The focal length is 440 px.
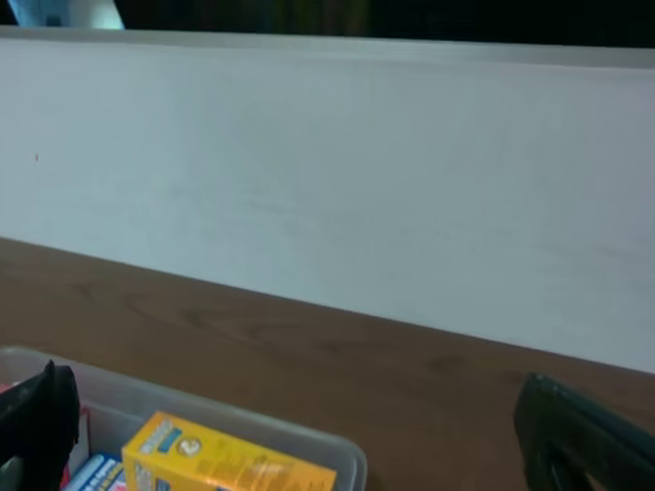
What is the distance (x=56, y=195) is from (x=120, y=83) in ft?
0.802

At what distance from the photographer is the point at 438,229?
583 millimetres

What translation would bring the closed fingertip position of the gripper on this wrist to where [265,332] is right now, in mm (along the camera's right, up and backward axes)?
(-77, -82, -495)

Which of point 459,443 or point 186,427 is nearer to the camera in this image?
point 186,427

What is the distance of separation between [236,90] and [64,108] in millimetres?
305

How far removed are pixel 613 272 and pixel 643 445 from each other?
56.1cm

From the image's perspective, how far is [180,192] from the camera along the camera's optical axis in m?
0.664

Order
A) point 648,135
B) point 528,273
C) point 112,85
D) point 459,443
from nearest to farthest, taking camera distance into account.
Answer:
point 459,443
point 648,135
point 528,273
point 112,85

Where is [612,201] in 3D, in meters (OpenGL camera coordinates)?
(0.323, 0.051, -0.524)

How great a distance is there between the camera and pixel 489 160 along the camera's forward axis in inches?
21.36

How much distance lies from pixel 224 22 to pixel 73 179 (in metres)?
0.358

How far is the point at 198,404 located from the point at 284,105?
40.3 cm

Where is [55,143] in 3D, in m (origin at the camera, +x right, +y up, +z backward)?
(-0.451, 0.169, -0.698)

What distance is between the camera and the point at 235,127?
61.0cm

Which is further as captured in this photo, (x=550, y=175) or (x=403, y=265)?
(x=403, y=265)

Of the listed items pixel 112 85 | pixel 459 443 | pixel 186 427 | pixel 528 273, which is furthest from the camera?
pixel 112 85

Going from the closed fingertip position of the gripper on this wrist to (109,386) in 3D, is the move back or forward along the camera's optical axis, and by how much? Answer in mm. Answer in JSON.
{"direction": "forward", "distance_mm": 233}

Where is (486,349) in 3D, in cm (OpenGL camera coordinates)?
(20.8, -13.7, -59.8)

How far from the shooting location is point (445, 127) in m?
0.543

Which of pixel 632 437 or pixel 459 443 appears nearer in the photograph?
pixel 632 437

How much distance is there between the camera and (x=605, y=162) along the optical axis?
514 mm

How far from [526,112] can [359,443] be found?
1.325 feet

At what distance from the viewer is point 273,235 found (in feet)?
2.124

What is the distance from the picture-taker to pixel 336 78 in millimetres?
557

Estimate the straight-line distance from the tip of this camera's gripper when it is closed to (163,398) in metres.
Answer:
0.267

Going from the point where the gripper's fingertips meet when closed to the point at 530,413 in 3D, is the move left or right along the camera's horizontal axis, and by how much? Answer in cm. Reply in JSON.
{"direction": "right", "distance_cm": 4.9}

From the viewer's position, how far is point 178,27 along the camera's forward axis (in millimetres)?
665
